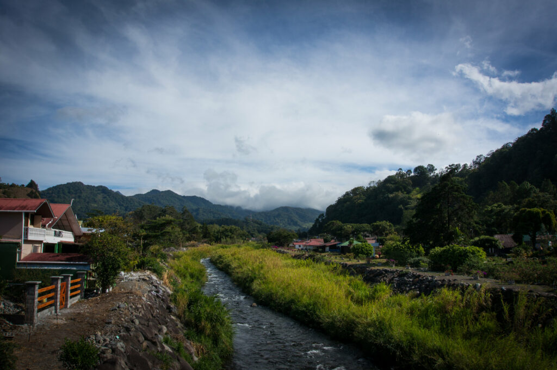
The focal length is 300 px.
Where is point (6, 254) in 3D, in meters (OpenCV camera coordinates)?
(-13.40, 3.45, 14.62)

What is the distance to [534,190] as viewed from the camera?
2712 inches

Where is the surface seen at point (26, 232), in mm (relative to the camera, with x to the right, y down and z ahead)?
(-16217, 3033, 19109)

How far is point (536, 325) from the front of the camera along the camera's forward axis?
11086mm

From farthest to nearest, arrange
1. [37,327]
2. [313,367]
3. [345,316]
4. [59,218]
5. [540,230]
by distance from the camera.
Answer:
[540,230], [59,218], [345,316], [313,367], [37,327]

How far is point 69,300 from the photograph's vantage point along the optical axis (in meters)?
11.6

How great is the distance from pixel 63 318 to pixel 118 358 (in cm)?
420

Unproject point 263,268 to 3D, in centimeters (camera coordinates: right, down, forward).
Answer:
(-147, 820, 2912)

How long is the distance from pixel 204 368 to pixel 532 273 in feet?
53.6

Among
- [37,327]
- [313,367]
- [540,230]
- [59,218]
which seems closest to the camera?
[37,327]

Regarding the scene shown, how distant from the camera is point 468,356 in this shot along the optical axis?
388 inches

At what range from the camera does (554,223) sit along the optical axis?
38.0 m

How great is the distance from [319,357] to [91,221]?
17199 millimetres

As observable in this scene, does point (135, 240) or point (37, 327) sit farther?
point (135, 240)

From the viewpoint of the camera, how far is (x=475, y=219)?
4456 centimetres

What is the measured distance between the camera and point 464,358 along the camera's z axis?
9.81 metres

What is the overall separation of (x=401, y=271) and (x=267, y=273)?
11.2m

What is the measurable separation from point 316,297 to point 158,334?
10.3 metres

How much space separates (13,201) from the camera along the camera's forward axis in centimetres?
1989

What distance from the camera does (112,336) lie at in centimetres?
857

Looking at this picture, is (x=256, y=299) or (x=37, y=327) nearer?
(x=37, y=327)

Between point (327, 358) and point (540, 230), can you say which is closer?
point (327, 358)

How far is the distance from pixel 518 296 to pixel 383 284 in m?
7.32
